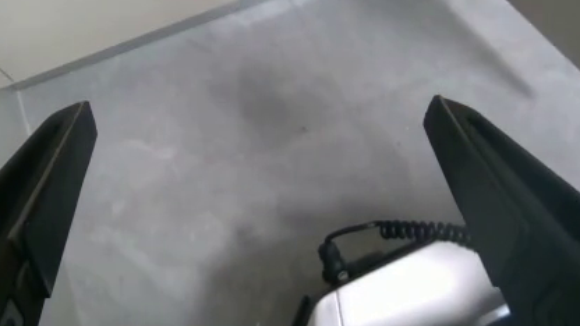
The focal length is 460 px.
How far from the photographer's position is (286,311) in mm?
723

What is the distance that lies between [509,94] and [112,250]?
72.4 centimetres

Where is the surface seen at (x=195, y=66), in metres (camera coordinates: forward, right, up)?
(0.772, -0.164, 0.168)

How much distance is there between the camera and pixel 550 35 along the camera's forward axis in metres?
0.721

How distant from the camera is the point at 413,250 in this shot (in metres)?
0.518

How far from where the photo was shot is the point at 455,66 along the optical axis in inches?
33.10

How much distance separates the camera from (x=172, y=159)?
73.3 cm

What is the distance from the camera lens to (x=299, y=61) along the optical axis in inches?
31.52

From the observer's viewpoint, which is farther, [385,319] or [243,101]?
[243,101]

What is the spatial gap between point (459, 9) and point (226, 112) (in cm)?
46.9

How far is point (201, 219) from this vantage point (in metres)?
0.723

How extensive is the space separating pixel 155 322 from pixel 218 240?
0.156 meters

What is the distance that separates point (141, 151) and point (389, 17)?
0.501 m

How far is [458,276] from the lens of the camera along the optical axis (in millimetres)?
510

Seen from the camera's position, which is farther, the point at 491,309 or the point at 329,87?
the point at 329,87

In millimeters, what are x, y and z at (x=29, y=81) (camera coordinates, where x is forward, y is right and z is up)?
(705, -433, 135)

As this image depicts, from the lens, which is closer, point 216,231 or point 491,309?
point 491,309

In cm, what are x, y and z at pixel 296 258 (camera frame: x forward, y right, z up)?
(73.9, 0.7, -15.0)

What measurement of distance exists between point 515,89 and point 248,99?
468 millimetres

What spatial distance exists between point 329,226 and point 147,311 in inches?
12.33

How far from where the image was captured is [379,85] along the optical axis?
81.2 centimetres
